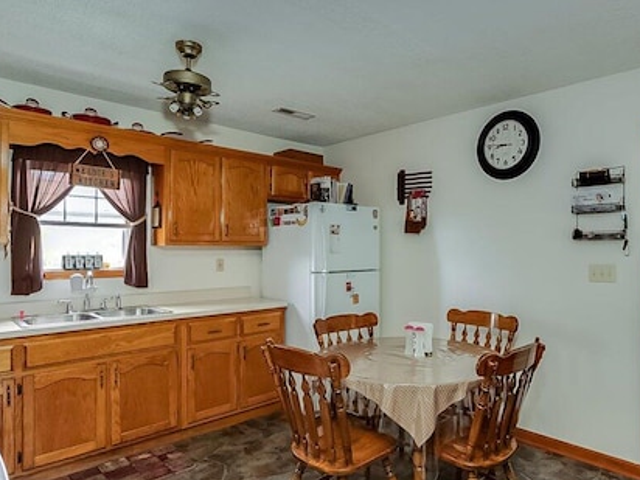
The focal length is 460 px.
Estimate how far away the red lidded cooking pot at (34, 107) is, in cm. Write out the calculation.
Edge pixels: (12, 105), (52, 112)
Real span ≈ 25.1 cm
Apparent span = √((52 − 12)² + (112 − 105)²) = 41 px
Distance = focal length × real span / apparent span = 460 × 25.1 / 41 = 281.6 cm
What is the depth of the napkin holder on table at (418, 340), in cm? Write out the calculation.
Edge pixels: (418, 322), (418, 358)
Real span ≈ 19.9 cm
Apparent span = 358 − 322 = 36 px
Distance = focal length × real span / apparent span = 460 × 19.9 / 36 = 254.3 cm
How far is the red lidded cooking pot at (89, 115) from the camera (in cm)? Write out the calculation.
Edge pixels: (62, 113), (115, 123)
Real span ≈ 36.0 cm
Apparent span = √((115 − 62)² + (123 − 113)²) = 54 px
Distance = focal length × real span / apparent span = 460 × 36.0 / 54 = 306.7 cm
